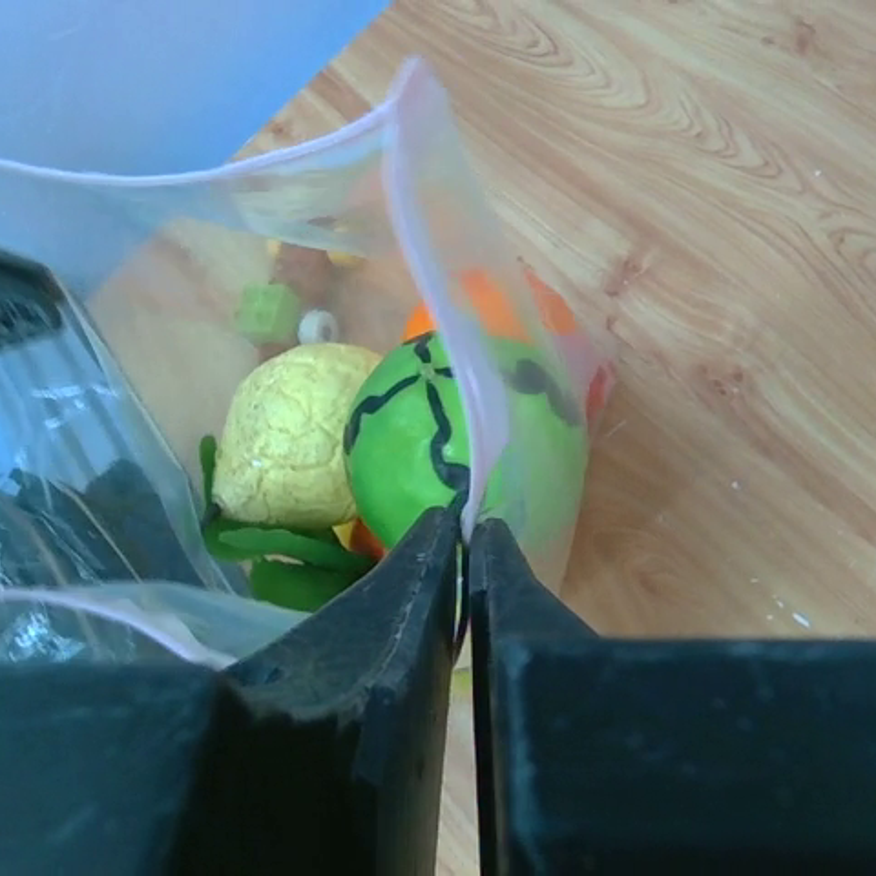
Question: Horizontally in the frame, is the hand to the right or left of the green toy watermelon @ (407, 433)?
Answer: right

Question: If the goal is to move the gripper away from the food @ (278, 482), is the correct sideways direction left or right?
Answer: right

